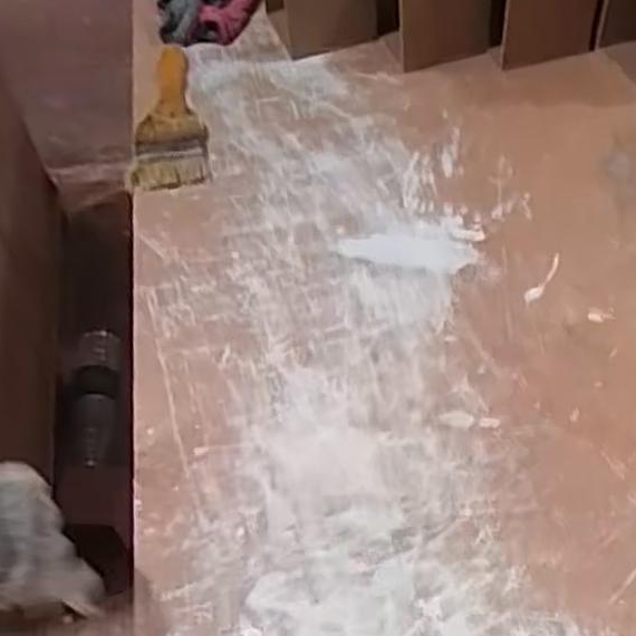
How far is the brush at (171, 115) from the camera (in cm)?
93.2
